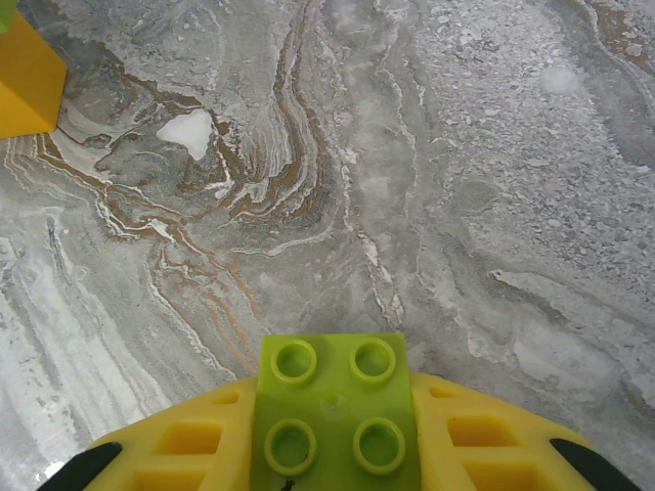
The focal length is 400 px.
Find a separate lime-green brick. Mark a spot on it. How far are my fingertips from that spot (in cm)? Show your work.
Where the fingertips would meet: pixel (333, 397), depth: about 9.3 cm
Separate lime-green brick: pixel (335, 425), depth: about 7.6 cm
Forward = object depth - fingertip depth = 7.6 - 9.3 = -1.7 cm
Right of the fingertips: about 0.0 cm
Down from the fingertips: about -0.1 cm
Total distance = sqrt(forward^2 + right^2 + down^2) = sqrt((-1.7)^2 + 0.0^2 + (-0.1)^2) = 1.7 cm
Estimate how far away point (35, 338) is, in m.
0.115
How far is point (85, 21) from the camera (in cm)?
16.7
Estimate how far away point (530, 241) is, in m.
0.112
